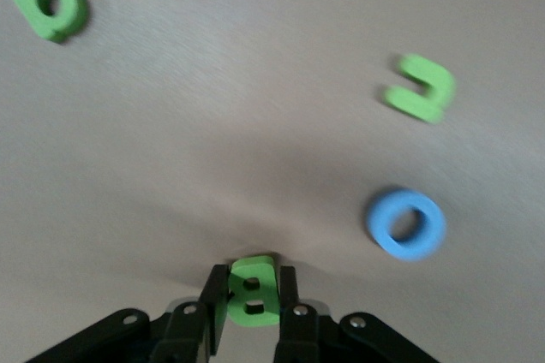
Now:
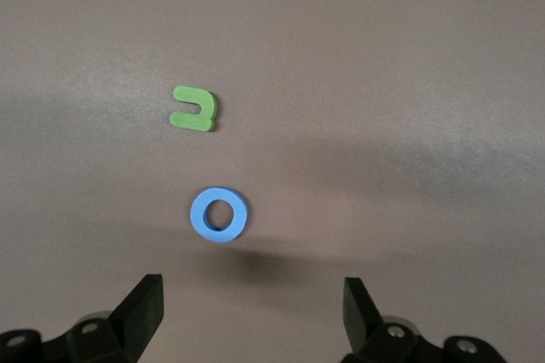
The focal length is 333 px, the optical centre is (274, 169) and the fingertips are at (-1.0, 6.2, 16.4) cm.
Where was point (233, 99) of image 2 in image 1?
[469, 91]
